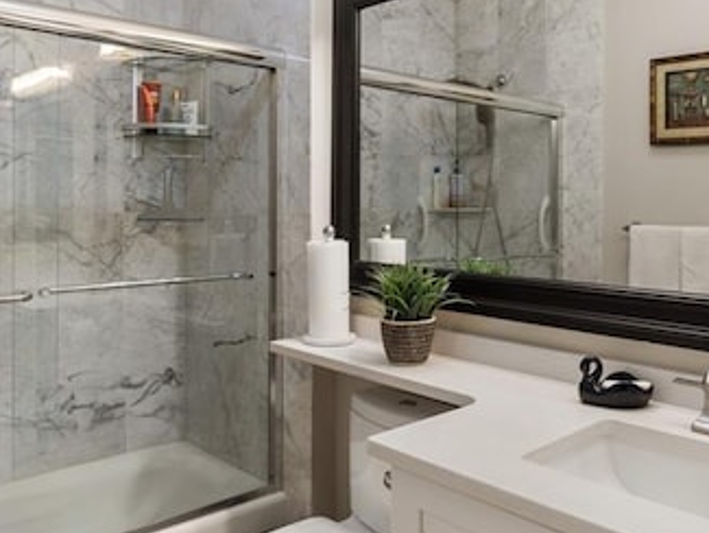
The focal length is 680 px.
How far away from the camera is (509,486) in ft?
3.16

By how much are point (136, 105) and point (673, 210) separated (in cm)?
183

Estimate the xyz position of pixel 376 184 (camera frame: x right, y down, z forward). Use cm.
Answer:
(7, -25, 201)

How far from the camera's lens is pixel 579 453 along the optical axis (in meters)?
1.19

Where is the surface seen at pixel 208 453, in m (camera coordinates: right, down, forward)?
(-0.52, 0.66, 2.58)

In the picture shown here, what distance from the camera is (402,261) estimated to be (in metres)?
1.96

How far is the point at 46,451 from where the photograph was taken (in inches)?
97.7

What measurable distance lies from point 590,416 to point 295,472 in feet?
4.03

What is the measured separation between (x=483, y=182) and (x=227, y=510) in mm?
1291

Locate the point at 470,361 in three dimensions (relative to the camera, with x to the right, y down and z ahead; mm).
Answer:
(301, 238, 1734)

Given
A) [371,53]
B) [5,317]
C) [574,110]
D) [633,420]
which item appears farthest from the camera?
[5,317]

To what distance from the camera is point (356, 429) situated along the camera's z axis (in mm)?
1788

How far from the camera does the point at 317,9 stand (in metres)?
2.10

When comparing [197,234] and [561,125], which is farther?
[197,234]

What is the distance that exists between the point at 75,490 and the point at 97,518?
0.80 feet

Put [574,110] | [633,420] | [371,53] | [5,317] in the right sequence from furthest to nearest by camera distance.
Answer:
1. [5,317]
2. [371,53]
3. [574,110]
4. [633,420]

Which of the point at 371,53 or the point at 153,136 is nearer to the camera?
the point at 371,53

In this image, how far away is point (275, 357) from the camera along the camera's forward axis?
2300 mm

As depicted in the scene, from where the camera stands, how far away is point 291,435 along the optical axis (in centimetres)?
226

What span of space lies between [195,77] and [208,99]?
0.10 m

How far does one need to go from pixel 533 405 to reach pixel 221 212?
1.49 meters

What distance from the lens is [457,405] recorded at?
1457 millimetres

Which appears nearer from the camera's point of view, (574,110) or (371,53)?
(574,110)
